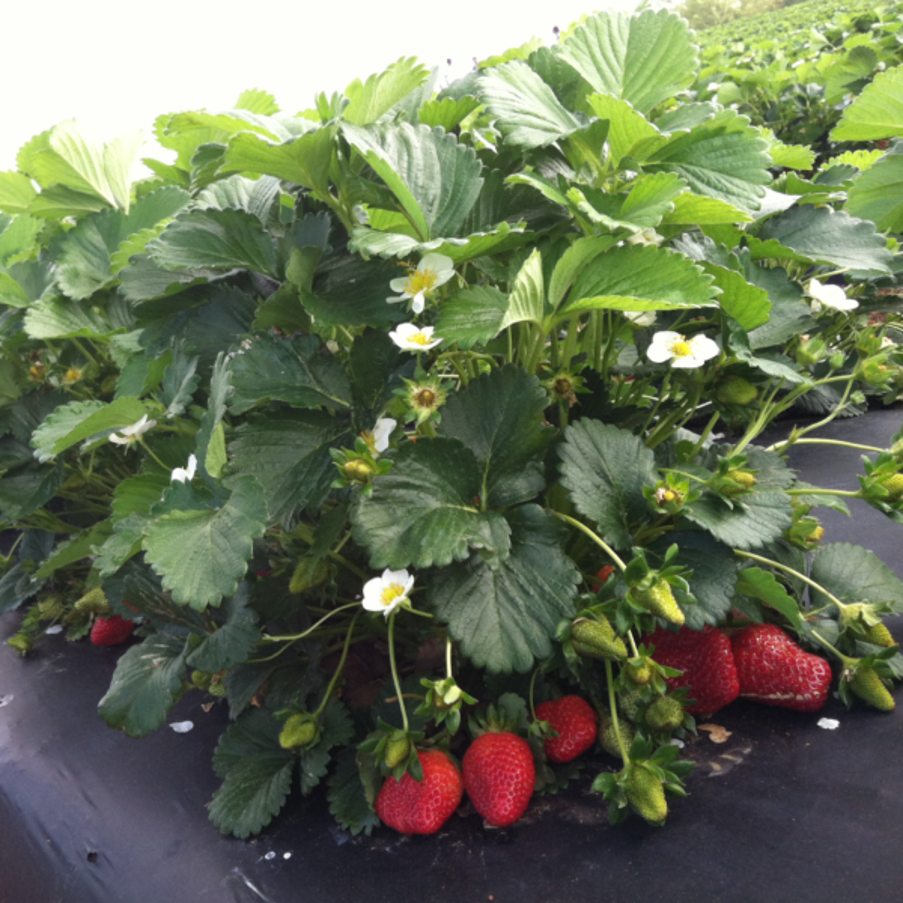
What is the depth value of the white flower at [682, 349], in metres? 0.431 m
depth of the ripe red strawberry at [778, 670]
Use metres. 0.463 m
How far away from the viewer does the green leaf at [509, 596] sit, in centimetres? 41.5 cm
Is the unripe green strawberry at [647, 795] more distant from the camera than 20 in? No
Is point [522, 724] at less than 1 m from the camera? Yes
